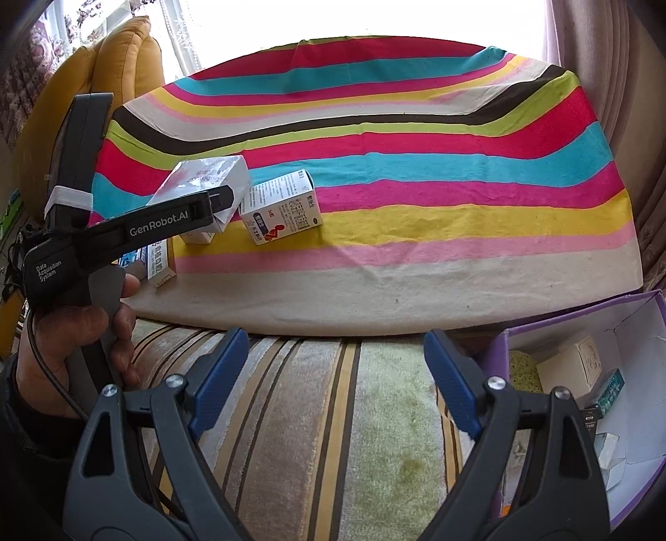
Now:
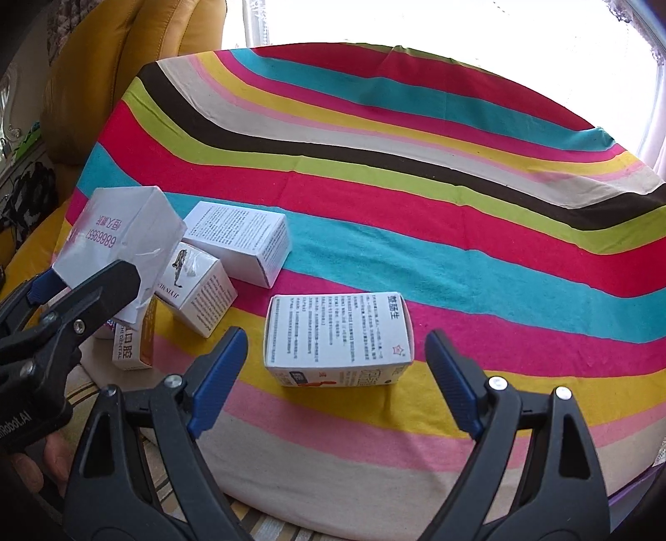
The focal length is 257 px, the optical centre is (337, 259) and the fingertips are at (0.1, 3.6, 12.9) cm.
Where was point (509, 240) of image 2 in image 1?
[401, 142]
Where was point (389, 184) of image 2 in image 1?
[308, 137]
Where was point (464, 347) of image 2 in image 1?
[366, 199]
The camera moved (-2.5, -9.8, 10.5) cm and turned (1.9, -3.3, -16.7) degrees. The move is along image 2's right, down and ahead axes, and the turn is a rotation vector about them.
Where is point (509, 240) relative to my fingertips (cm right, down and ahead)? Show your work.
Match in image 1: (401, 142)
Lens distortion: too large to triangulate
Estimated depth ≈ 21.6 cm
Right of the camera ≈ 17.3 cm
Down from the camera ≈ -1.9 cm
From the fingertips = (right, down, depth) - fingertips = (17.3, -1.9, 21.6) - (0.1, 3.6, 12.9) = (17.2, -5.5, 8.7) cm
Between the fingers? no
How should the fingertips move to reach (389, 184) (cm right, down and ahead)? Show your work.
Match in image 1: (308, 137)
Lens distortion: too large to triangulate
Estimated depth ≈ 26.6 cm
Right of the camera ≈ 5.6 cm
Down from the camera ≈ -8.0 cm
From the fingertips = (right, down, depth) - fingertips = (5.6, -8.0, 26.6) - (0.1, 3.6, 12.9) = (5.5, -11.6, 13.7) cm
Between the fingers? no
